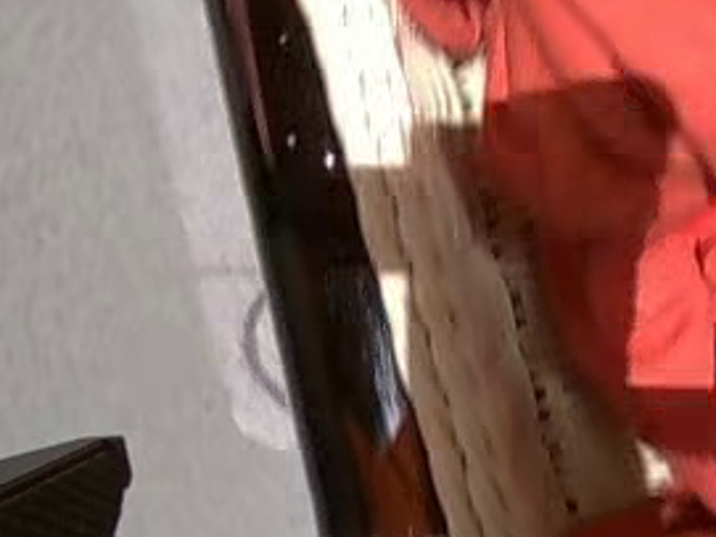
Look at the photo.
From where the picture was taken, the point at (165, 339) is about 23.9in away.
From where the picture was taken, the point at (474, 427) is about 8.6in away.
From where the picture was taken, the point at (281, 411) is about 23.9in away.
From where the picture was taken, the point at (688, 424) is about 8.6in away.
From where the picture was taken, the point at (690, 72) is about 7.6in away.
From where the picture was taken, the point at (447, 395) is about 8.5in away.
